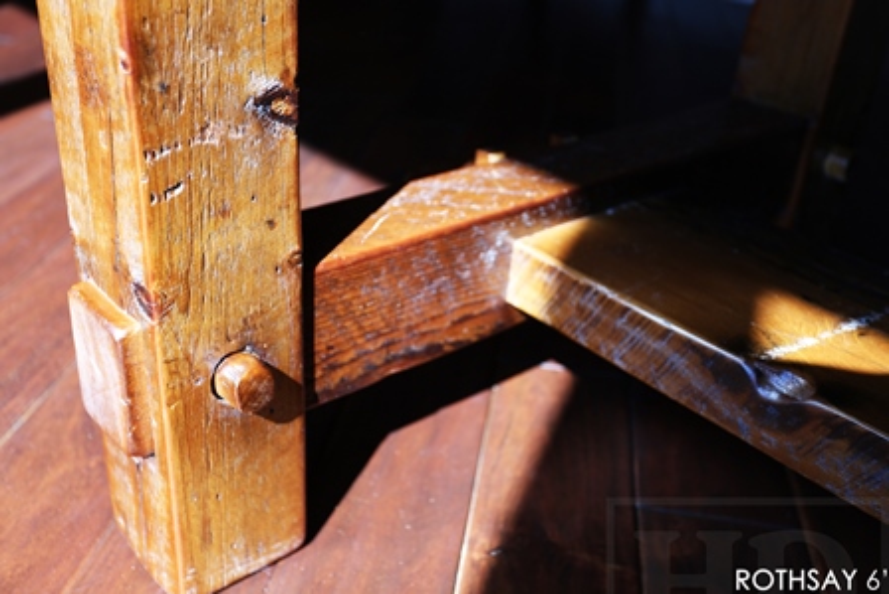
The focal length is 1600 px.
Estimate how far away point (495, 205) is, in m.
0.72
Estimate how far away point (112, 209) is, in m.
0.61
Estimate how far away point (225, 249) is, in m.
0.62
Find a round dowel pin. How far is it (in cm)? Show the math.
Position in the image: (245, 382)
Edge pixels: (219, 364), (270, 400)
Size in pixels = √((270 − 219)² + (400 − 364)²) = 62 px
True size ≈ 2.5 cm
Distance = focal length × true size / size in pixels = 1600 × 2.5 / 62 = 64.5 cm
